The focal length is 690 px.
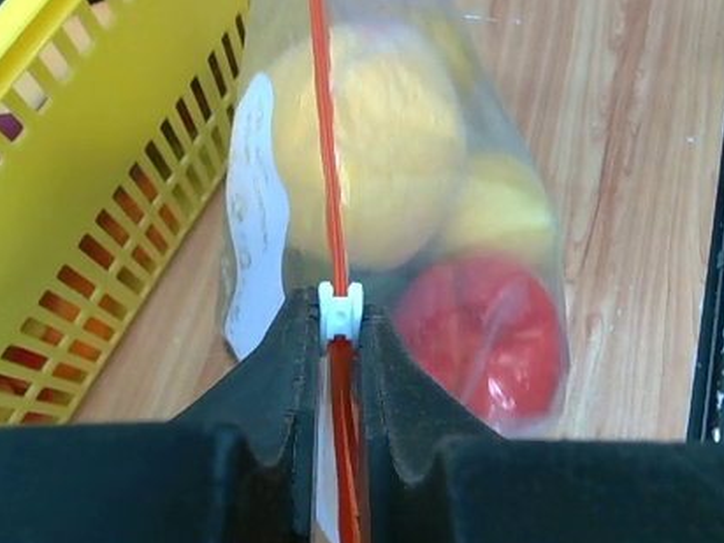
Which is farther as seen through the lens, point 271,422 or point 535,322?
point 535,322

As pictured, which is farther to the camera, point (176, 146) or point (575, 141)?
point (575, 141)

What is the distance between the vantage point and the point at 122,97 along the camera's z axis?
0.32m

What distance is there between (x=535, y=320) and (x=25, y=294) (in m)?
0.23

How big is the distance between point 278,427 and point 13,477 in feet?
0.16

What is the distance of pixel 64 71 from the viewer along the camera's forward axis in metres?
0.28

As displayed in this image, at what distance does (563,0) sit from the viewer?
1.611ft

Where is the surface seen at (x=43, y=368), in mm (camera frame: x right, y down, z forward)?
(-166, 50, 355)

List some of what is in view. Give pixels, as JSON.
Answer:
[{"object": "stiffer zipper", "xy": [320, 64]}]

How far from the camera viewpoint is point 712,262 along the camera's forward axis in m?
0.41

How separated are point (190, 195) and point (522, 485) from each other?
16.12 inches

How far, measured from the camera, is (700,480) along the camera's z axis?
0.03m

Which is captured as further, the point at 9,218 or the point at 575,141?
the point at 575,141

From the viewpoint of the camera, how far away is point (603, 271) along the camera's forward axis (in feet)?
1.35

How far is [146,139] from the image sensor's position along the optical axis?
350 mm

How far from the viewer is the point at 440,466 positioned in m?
0.04

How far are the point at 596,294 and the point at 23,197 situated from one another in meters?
0.31

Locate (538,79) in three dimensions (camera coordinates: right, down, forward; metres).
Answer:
(0.122, -0.132, 0.468)
